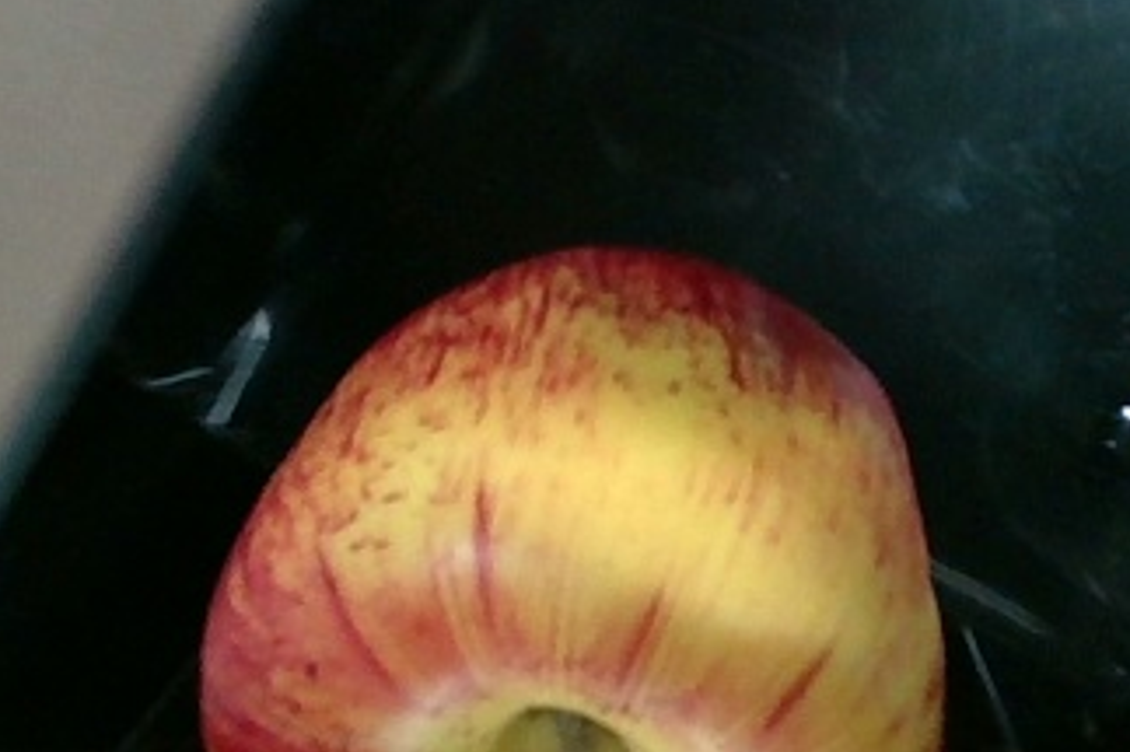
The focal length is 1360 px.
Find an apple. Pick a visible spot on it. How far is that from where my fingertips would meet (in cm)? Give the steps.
Where the fingertips would meet: pixel (594, 723), depth ≈ 16.4 cm
Apple: pixel (575, 704), depth ≈ 11.5 cm
Ahead = object depth - fingertip depth = 11.5 - 16.4 = -4.9 cm
Right of the fingertips ≈ 0.2 cm
Down from the fingertips ≈ -2.0 cm
Straight-line distance = sqrt(ahead^2 + right^2 + down^2) = sqrt((-4.9)^2 + 0.2^2 + (-2.0)^2) = 5.3 cm
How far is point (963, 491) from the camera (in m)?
0.265
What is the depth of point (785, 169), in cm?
24.4
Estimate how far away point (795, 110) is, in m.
0.241
